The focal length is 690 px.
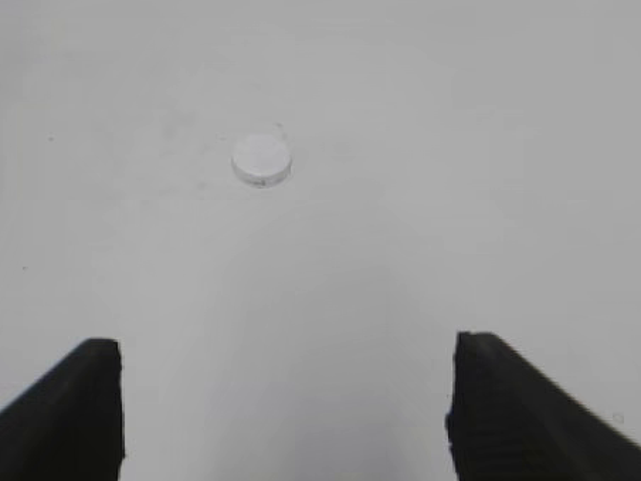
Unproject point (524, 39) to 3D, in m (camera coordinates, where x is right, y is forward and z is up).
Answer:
(0.163, 0.569, 0.162)

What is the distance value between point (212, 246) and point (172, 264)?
0.026m

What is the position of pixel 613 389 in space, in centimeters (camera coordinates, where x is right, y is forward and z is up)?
(16.1, 39.1, -8.2)

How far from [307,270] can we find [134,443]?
0.138 m

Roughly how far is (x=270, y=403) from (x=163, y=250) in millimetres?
114

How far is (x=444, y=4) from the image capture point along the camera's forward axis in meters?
0.586

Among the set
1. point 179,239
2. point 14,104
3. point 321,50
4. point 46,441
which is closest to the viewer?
point 46,441

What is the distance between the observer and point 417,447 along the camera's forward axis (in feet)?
1.174

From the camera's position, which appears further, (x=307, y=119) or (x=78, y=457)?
(x=307, y=119)

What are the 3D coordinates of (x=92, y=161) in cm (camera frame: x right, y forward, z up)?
(-14.7, 44.5, 5.1)

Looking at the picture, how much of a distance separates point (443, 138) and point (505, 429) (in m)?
0.412

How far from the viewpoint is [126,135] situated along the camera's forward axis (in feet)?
1.511

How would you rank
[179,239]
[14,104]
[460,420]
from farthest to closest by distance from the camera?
[14,104] → [179,239] → [460,420]

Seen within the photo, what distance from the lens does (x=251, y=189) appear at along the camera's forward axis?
44.6cm

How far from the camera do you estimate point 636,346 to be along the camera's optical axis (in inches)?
16.10

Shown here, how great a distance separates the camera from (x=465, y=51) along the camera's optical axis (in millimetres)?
552

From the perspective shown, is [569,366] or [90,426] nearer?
[90,426]

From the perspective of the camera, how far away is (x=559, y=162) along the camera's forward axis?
19.34 inches

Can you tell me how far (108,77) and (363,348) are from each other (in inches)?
10.58

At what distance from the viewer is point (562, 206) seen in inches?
18.36

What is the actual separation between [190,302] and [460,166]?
0.682ft

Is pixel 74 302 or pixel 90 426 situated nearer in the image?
pixel 90 426

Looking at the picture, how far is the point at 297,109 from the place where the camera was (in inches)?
19.41
